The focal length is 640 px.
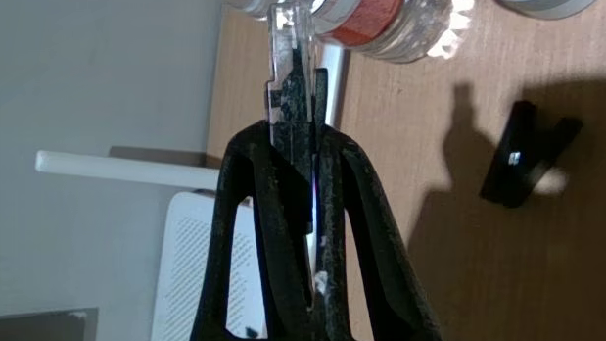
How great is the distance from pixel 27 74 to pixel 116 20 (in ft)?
0.29

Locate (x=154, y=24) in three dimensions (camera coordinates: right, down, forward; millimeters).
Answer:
(-128, -125, 530)

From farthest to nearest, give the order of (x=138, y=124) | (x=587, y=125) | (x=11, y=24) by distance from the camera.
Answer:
(x=138, y=124) > (x=11, y=24) > (x=587, y=125)

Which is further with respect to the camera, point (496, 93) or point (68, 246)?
point (68, 246)

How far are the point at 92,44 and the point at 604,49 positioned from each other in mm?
356

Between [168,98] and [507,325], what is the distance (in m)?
0.33

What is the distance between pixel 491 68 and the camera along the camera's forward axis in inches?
15.91

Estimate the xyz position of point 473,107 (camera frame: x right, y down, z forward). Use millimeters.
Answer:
(104, -40, 410)

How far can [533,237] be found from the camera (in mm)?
381

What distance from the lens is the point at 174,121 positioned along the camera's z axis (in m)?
0.56

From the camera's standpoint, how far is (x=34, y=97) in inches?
18.10

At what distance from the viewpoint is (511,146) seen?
1.213 ft

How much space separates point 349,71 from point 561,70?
0.15 meters

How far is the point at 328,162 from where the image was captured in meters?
0.12

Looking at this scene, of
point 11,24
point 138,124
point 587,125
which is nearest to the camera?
point 587,125

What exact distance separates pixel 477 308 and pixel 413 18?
0.592 ft

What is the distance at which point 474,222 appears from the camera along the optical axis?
406mm

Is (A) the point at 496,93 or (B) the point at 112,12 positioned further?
(B) the point at 112,12

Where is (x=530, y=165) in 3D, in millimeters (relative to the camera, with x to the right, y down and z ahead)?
(125, -3, 369)

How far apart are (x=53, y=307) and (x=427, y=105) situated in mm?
326

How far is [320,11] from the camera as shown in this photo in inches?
13.24

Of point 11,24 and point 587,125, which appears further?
point 11,24

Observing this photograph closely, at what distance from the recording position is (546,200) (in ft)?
1.24
